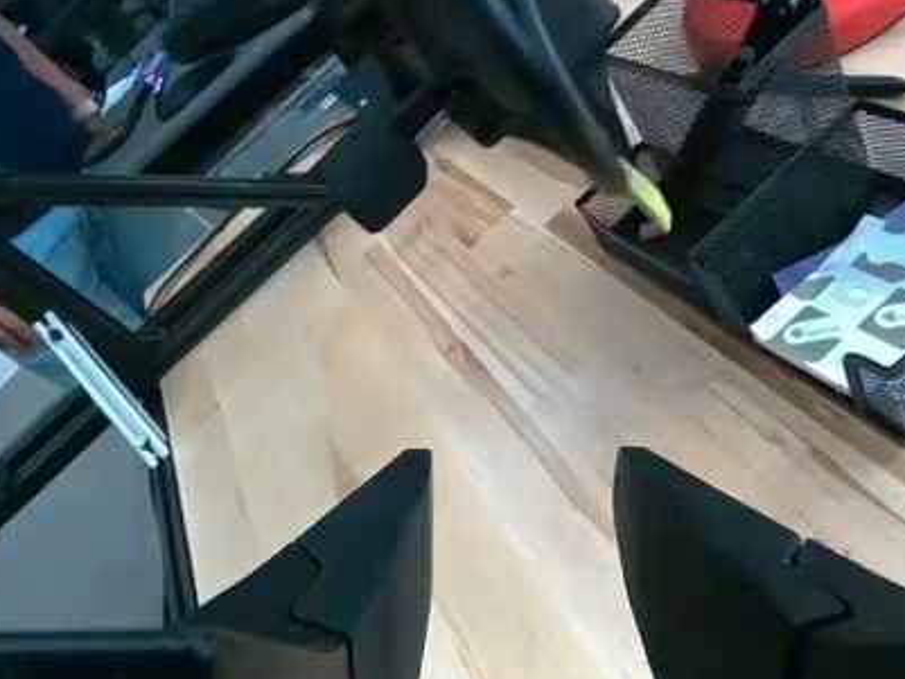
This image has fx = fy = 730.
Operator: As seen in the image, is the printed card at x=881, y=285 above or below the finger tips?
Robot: above
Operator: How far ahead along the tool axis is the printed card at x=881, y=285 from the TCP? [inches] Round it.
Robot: 8 in
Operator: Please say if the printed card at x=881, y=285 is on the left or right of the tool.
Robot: right
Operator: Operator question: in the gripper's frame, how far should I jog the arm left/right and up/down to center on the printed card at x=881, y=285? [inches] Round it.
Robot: 6 in to the right and 1 in down
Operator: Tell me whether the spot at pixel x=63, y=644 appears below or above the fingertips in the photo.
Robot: below
